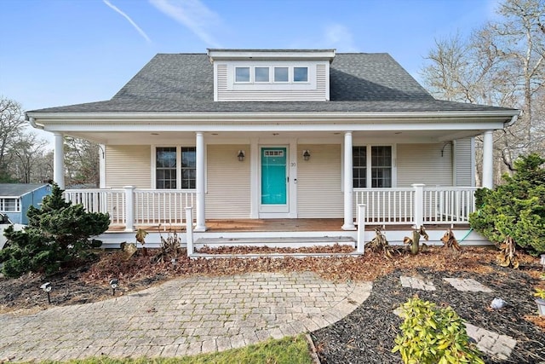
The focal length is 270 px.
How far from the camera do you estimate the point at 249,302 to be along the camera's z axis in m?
3.88

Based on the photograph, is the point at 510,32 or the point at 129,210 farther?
the point at 510,32

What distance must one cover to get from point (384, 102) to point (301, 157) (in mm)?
2770

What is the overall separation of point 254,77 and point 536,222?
298 inches

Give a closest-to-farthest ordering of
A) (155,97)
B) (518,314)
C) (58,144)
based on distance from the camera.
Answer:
1. (518,314)
2. (58,144)
3. (155,97)

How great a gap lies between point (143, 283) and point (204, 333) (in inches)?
82.7

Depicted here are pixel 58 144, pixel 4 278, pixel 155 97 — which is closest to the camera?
pixel 4 278

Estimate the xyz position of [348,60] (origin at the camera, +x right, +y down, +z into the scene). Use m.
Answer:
(3.04, -4.86, 10.62)

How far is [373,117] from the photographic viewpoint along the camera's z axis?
20.1 feet

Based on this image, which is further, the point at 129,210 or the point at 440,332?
the point at 129,210

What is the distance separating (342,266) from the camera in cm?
520

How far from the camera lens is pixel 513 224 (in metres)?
5.38

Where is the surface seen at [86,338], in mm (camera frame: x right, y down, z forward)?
(-2115, 1771, 3023)

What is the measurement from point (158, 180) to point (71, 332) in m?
5.70

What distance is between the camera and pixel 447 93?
19.0 meters

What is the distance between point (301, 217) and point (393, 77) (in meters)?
6.15

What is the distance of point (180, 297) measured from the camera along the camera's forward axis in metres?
4.07

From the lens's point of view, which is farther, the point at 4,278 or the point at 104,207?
the point at 104,207

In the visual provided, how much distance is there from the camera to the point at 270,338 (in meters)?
2.94

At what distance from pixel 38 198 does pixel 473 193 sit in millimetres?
18893

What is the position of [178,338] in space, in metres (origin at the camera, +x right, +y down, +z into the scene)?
(-1.06, 1.76, 3.00)

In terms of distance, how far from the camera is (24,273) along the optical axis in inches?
178

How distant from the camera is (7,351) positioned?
280 cm
